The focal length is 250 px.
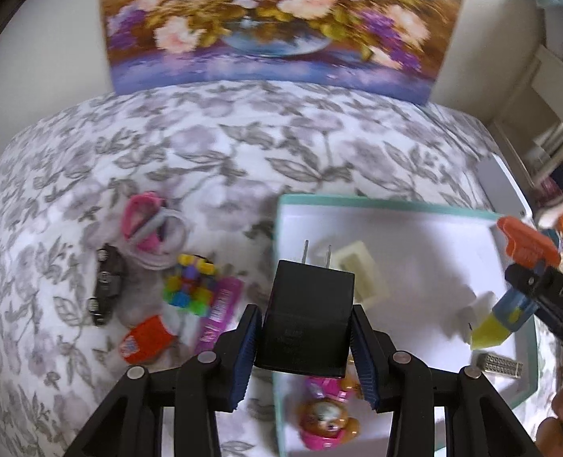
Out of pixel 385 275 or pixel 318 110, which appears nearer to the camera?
pixel 385 275

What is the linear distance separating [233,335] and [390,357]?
0.193 feet

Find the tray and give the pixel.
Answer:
[377, 203]

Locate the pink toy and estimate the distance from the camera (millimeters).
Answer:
[329,424], 120 millimeters

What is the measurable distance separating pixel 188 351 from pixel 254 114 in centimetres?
28.9

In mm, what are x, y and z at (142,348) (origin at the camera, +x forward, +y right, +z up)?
(154, -111, -91)

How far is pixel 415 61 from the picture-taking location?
0.965 feet

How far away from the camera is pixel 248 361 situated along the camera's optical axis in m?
0.09

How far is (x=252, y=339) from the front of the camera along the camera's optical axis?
0.10 m

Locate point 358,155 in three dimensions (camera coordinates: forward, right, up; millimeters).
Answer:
(278, 91, 89)

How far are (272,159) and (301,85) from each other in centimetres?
18.3

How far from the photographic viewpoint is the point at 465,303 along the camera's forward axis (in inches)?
7.62

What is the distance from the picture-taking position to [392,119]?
0.33m

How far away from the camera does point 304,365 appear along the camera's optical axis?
9.5cm

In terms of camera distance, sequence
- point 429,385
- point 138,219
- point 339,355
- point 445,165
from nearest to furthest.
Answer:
point 429,385 < point 339,355 < point 138,219 < point 445,165

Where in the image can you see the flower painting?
(273, 24)

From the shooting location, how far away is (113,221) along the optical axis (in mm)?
225

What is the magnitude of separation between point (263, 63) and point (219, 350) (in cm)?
40.1

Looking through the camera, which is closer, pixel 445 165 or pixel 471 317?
pixel 471 317

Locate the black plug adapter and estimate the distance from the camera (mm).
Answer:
(307, 324), 104 mm

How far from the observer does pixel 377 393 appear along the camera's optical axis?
58 millimetres
